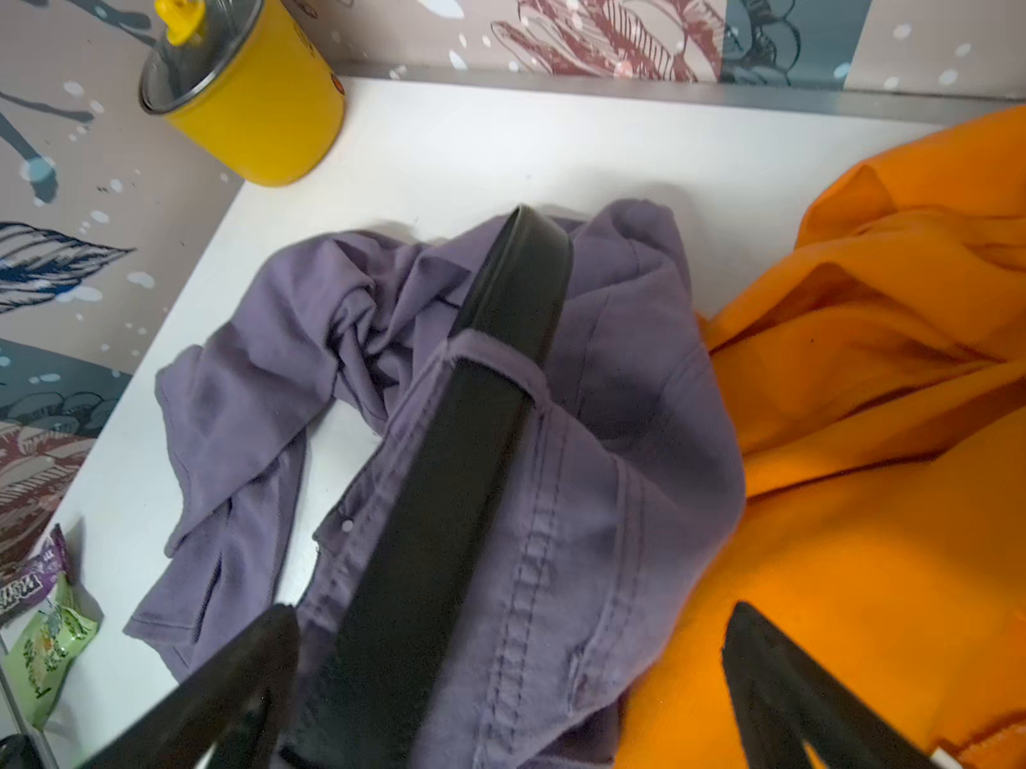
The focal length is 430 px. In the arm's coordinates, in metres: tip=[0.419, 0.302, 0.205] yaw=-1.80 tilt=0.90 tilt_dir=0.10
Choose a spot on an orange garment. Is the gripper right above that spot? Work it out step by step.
Orange garment: pixel (896, 432)
Spot straight below the gripper: (568, 607)
Gap right in the image: about 0.125 m
Gap up in the image: about 0.061 m
Image right, in the arm's axes = (cos(yaw), sin(yaw)) = (cos(-1.80), sin(-1.80)) = (-0.227, -0.974)
Image up, in the arm's axes = (-sin(yaw), cos(yaw)) = (0.974, -0.227)
Move = gap right * image right + gap up * image up = 0.125 * (-0.227, -0.974) + 0.061 * (0.974, -0.227) = (0.031, -0.136) m
New position = tip + move = (0.419, 0.302) + (0.031, -0.136) = (0.450, 0.166) m
Length of the move = sqrt(0.031^2 + (-0.136)^2) = 0.139 m
Lined up (within 0.02 m)? 0.139 >= 0.02, so no
